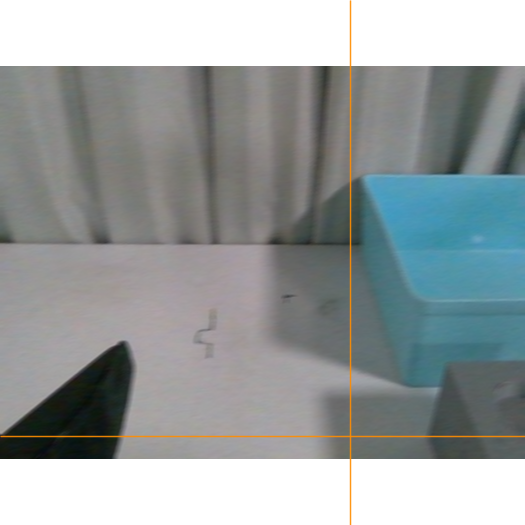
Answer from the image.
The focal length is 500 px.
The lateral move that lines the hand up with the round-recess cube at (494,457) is 0.114 m to the right.
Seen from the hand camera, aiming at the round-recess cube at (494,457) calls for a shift down.
